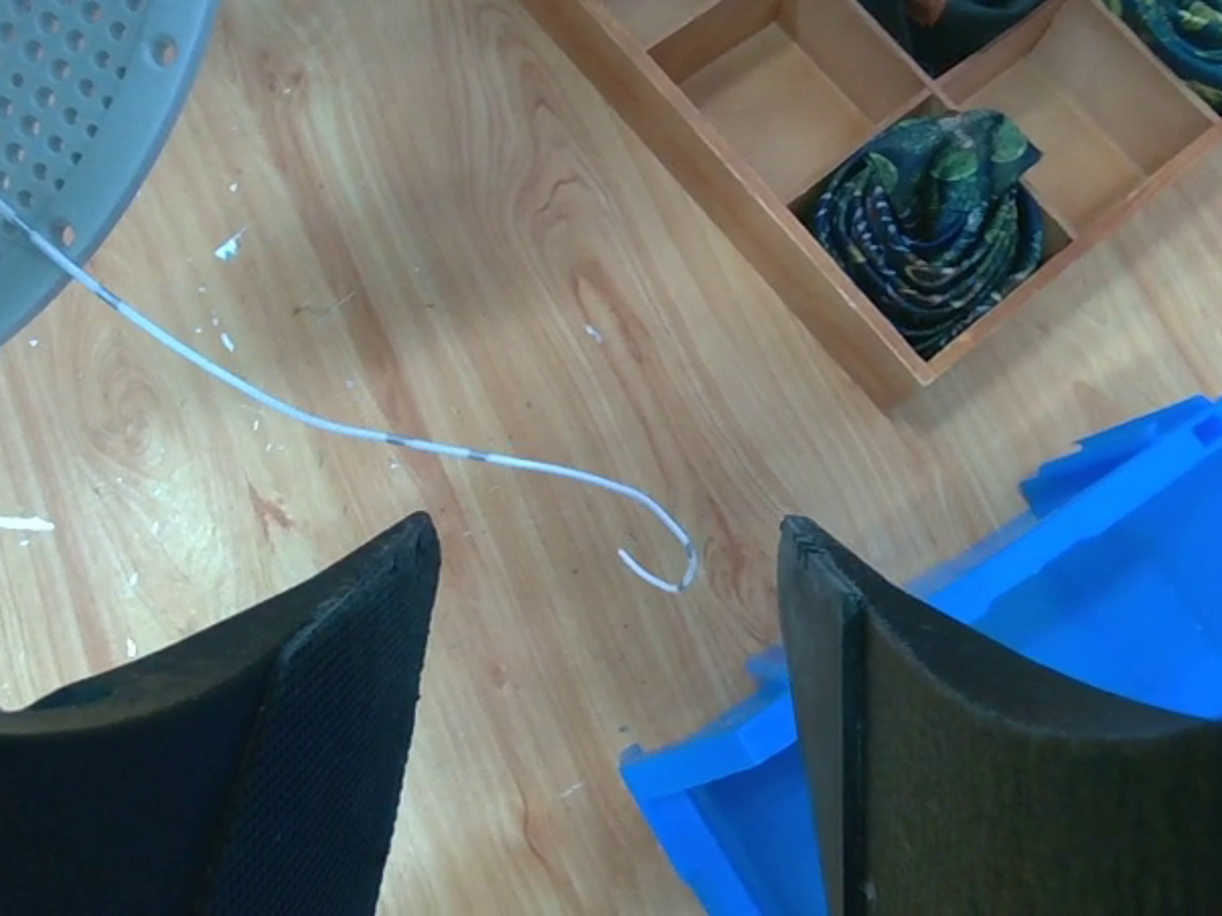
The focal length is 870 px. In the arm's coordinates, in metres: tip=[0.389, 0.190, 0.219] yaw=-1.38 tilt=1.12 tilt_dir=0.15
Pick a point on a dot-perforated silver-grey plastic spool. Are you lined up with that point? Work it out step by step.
Dot-perforated silver-grey plastic spool: at (35, 35)
Where the gripper would land, going straight down: (587, 600)
Error right in the picture ≈ -0.083 m
Error up in the picture ≈ 0.063 m
Picture right, in the arm's axes = (cos(yaw), sin(yaw)) = (cos(-1.38), sin(-1.38)) = (0.190, -0.982)
Picture up, in the arm's axes = (-sin(yaw), cos(yaw)) = (0.982, 0.190)
Move = error right * picture right + error up * picture up = -0.083 * (0.190, -0.982) + 0.063 * (0.982, 0.190) = (0.046, 0.093) m
Goal = tip + move = (0.389, 0.190) + (0.046, 0.093) = (0.435, 0.283) m
Length of the move = sqrt(0.046^2 + 0.093^2) = 0.104 m
Lined up (within 0.02 m)? 0.104 >= 0.02, so no
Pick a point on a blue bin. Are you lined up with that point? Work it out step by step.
Blue bin: at (1216, 572)
Where the gripper would land, going straight down: (587, 600)
Error right in the picture ≈ 0.235 m
Error up in the picture ≈ 0.010 m
Picture right, in the arm's axes = (cos(yaw), sin(yaw)) = (cos(-1.38), sin(-1.38)) = (0.190, -0.982)
Picture up, in the arm's axes = (-sin(yaw), cos(yaw)) = (0.982, 0.190)
Move = error right * picture right + error up * picture up = 0.235 * (0.190, -0.982) + 0.010 * (0.982, 0.190) = (0.054, -0.229) m
Goal = tip + move = (0.389, 0.190) + (0.054, -0.229) = (0.443, -0.039) m
Length of the move = sqrt(0.054^2 + (-0.229)^2) = 0.235 m
Lined up (within 0.02 m)? 0.235 >= 0.02, so no
